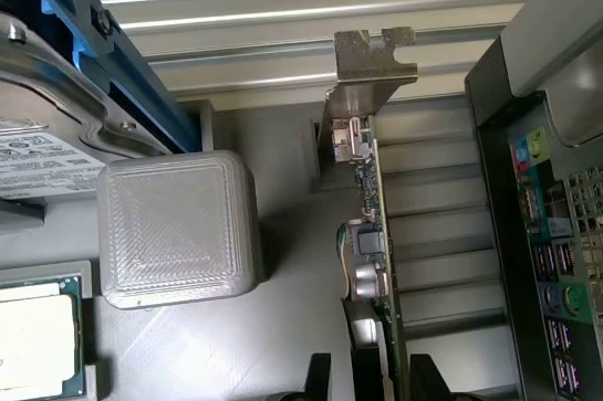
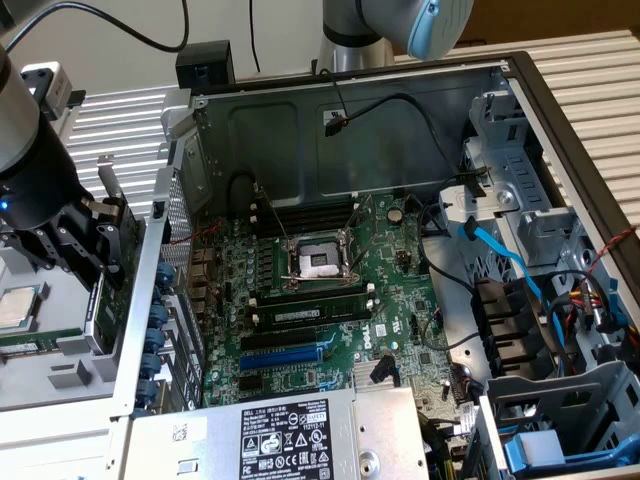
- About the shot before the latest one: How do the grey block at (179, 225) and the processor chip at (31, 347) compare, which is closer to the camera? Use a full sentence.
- In the comparison between the grey block at (179, 225) and the processor chip at (31, 347), the closer to the camera is the grey block.
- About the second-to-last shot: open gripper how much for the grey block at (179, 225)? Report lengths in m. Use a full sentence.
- The span of the grey block at (179, 225) from edge to edge is 0.029 m.
